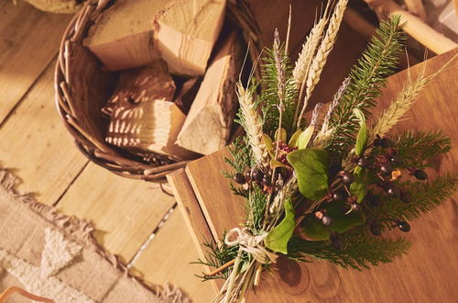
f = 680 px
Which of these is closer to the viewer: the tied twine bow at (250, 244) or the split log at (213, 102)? The tied twine bow.
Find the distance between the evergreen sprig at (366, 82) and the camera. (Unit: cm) Around 70.0 cm.
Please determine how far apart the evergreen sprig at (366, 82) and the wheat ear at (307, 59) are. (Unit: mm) Around 67 mm.
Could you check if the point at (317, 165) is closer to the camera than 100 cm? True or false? True.
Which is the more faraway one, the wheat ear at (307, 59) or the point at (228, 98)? The point at (228, 98).
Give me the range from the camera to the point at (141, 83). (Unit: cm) Around 107.2 cm.
